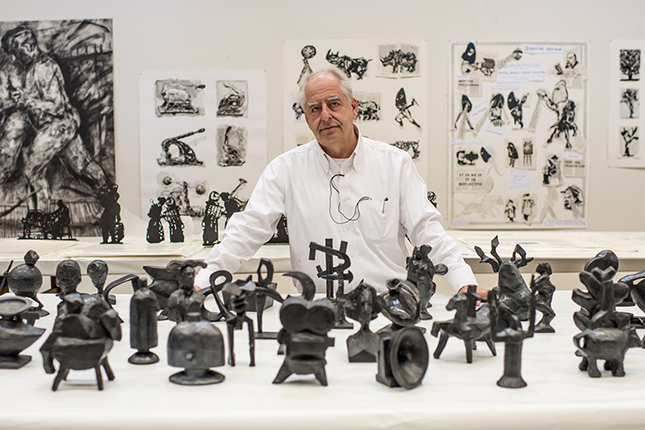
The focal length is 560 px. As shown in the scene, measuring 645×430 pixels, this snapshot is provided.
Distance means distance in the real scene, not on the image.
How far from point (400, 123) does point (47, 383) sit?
3445mm

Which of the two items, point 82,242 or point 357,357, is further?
point 82,242

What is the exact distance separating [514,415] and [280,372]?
457mm

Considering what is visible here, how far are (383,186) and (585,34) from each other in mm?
2607

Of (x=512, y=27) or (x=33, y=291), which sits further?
(x=512, y=27)

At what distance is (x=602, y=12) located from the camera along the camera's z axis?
13.7 feet

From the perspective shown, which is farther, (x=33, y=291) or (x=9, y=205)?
(x=9, y=205)

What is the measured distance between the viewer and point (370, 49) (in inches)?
165

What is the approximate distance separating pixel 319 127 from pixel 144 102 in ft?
7.36

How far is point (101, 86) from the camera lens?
4.22 meters

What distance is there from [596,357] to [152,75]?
12.6ft

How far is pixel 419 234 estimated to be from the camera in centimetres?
249

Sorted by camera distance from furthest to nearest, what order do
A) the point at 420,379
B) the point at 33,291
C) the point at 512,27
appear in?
the point at 512,27
the point at 33,291
the point at 420,379

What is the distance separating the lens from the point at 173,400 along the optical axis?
1.05 metres

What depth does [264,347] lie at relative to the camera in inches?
56.1

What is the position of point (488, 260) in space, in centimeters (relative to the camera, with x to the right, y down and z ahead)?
(53, 14, 177)

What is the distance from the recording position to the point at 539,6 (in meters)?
4.17

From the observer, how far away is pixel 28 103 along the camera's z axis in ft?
13.9

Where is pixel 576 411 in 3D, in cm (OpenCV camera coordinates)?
(46, 36, 101)

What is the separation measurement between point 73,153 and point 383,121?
237 cm

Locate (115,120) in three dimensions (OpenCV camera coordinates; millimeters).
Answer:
(-1578, -718, 4250)

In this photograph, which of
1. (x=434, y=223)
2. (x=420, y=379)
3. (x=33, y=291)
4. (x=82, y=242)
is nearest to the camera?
(x=420, y=379)

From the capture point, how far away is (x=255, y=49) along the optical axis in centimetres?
419
